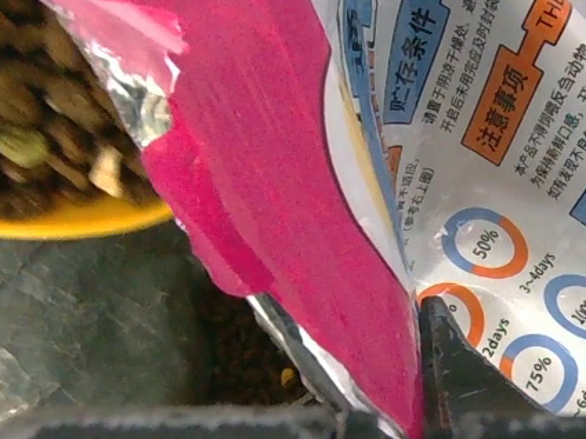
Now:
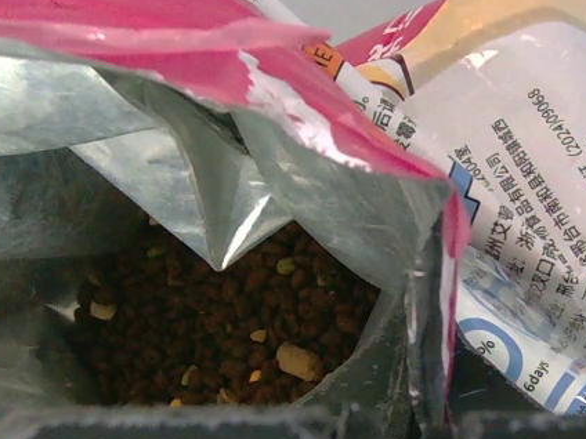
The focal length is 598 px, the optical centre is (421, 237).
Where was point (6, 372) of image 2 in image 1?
[136, 306]
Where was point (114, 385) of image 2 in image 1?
[223, 336]
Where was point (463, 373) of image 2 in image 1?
on the gripper
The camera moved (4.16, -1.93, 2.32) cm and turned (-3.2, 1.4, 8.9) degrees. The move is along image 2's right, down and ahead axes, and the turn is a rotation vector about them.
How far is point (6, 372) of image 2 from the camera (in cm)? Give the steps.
Same point in image 1: (136, 306)
Lens distortion: too large to triangulate
Estimated depth ≈ 24.4 cm
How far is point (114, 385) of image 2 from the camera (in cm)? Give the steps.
Same point in image 1: (223, 336)
Lens distortion: small
With the camera's turn undone = (223, 336) rotated by (3.2, -1.4, -8.9) degrees = (224, 333)
Parallax in x = 224 - 114 = 110 px
Pixels from centre = 224 - 421 = -197 px
Depth = (focal length · move right - pixels from centre · move ahead) / parallax = (598 · 4.16 - (-197) · 2.32) / 110 = (2487.68 - (-457.04)) / 110 = 2944.72 / 110 = 26.8 cm
